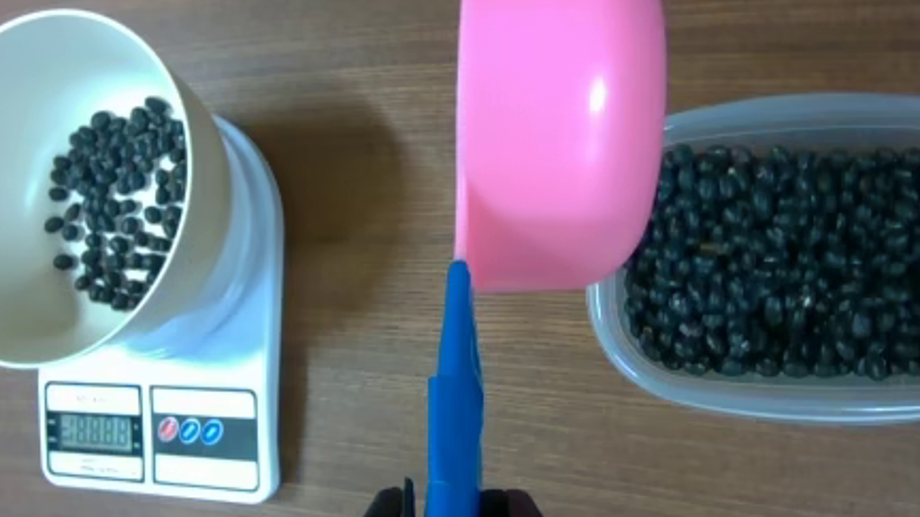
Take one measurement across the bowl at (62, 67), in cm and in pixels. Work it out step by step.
True span ≈ 16.4 cm
Edges: (14, 20), (101, 345)
Span in pixels = sqrt((101 - 14)^2 + (345 - 20)^2) = 336 px
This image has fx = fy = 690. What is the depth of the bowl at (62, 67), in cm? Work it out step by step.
Depth = focal length * true span / span in pixels = 690 * 16.4 / 336 = 33.7 cm
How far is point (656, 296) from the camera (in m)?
0.284
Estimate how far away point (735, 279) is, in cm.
28.2
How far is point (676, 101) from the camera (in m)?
0.346
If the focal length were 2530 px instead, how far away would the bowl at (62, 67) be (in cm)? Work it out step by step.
Depth = focal length * true span / span in pixels = 2530 * 16.4 / 336 = 123.5 cm
